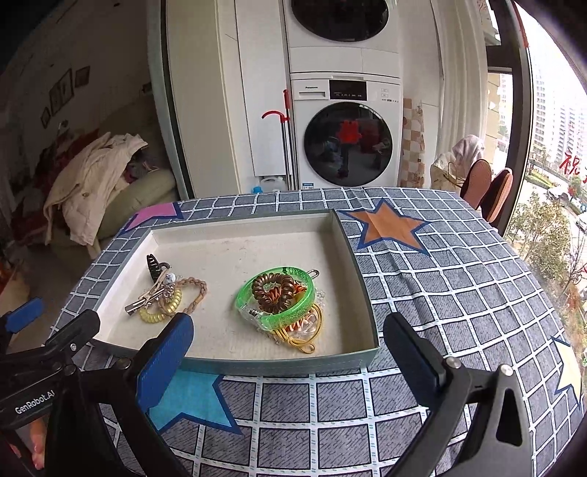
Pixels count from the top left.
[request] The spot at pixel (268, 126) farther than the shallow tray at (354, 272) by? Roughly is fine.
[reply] 90 centimeters.
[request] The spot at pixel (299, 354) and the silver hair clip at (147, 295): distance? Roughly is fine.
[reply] 17 centimeters.
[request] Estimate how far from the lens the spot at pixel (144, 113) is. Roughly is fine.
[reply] 103 centimeters.
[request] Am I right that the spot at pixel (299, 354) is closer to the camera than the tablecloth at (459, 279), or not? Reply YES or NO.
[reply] YES.
